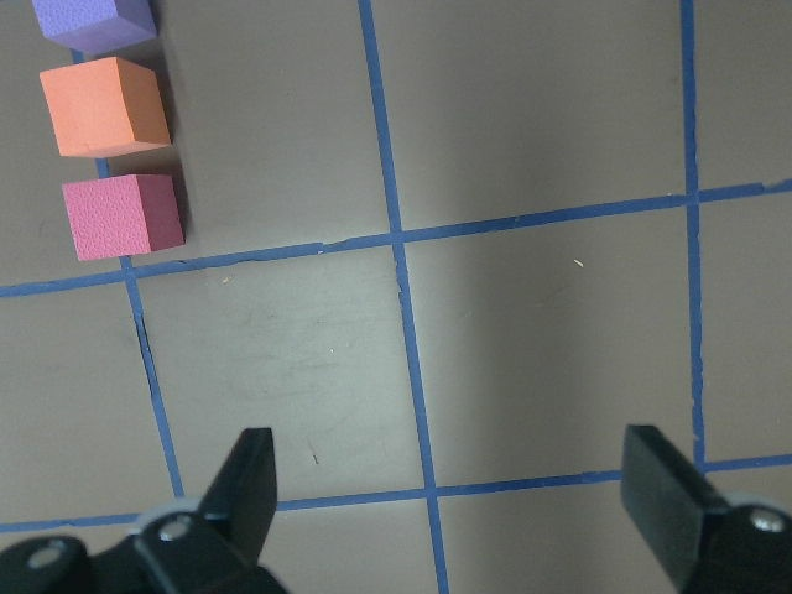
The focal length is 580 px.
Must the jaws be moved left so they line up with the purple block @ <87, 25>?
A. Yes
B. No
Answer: A
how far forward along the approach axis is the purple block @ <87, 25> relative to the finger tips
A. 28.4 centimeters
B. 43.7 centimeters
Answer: A
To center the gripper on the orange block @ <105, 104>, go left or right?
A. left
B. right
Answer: A
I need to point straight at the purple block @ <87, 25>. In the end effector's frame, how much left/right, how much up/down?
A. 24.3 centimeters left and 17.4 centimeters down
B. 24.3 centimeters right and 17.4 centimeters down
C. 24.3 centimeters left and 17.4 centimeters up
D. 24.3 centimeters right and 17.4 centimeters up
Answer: C
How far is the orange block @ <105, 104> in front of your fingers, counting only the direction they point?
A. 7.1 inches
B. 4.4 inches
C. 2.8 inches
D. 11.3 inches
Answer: D
